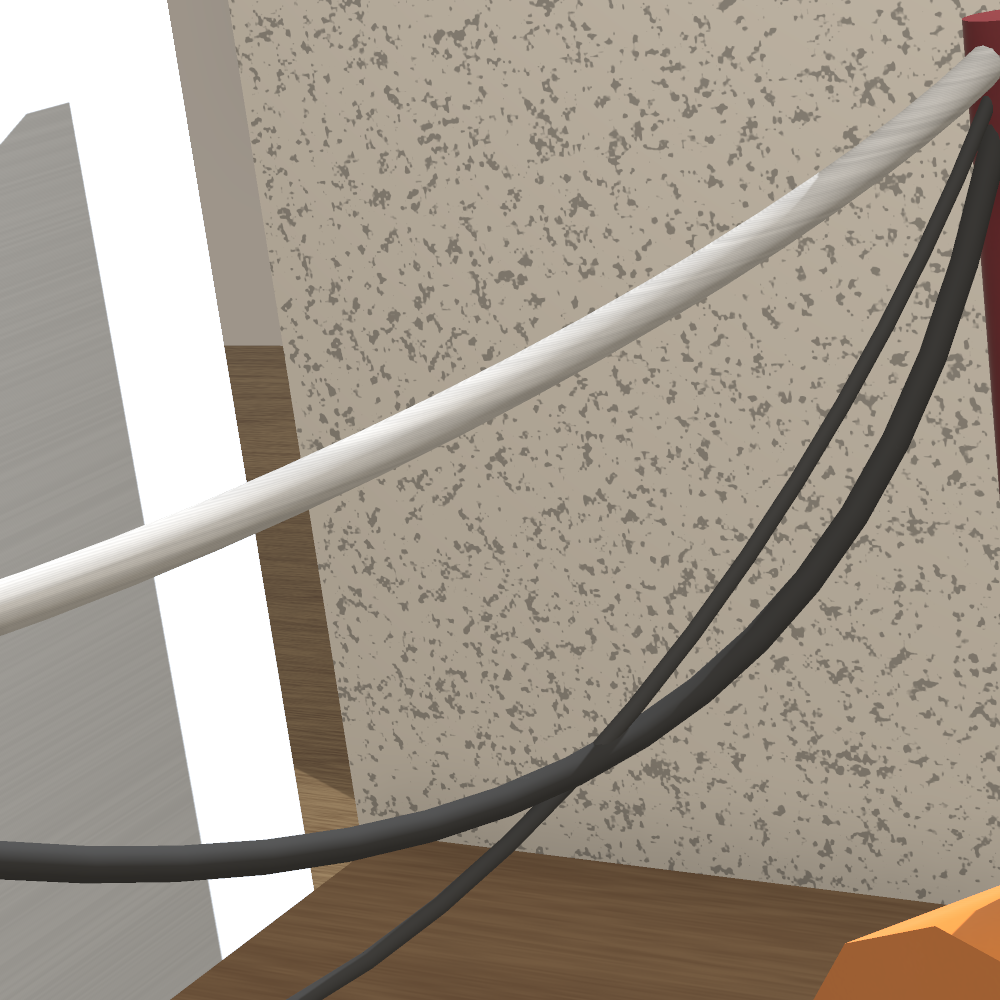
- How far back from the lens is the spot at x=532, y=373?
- The spot at x=532, y=373 is at a depth of 445 mm.
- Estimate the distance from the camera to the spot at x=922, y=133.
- The spot at x=922, y=133 is at a depth of 504 mm.
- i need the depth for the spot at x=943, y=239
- The camera is separated from the spot at x=943, y=239 by 723 mm.
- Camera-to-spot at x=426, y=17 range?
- The spot at x=426, y=17 sits 788 mm from the camera.
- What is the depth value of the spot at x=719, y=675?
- Seen from the camera, the spot at x=719, y=675 lies at a depth of 488 mm.
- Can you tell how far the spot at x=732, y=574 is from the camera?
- In camera coordinates, the spot at x=732, y=574 has a depth of 489 mm.
